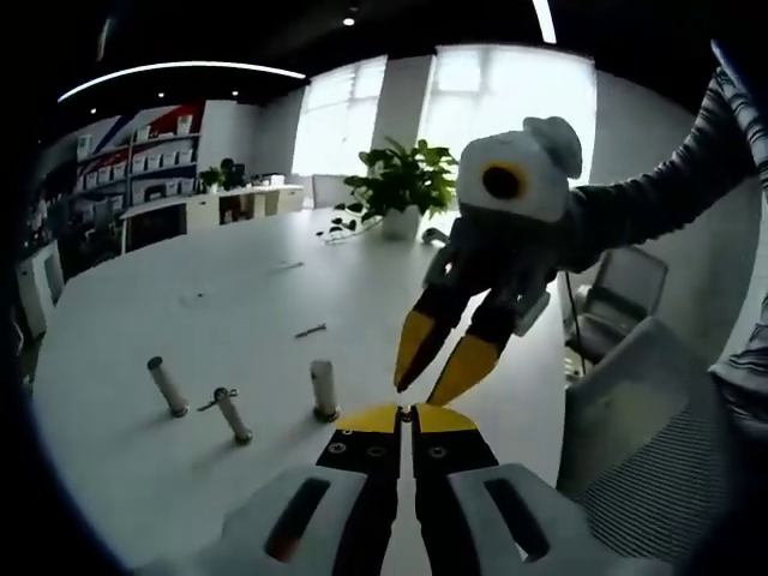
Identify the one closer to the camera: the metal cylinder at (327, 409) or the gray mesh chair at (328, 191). the metal cylinder
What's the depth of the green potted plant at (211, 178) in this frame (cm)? 221 centimetres
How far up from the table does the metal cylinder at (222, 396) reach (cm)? 6 centimetres
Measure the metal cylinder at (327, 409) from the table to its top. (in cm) 7 centimetres
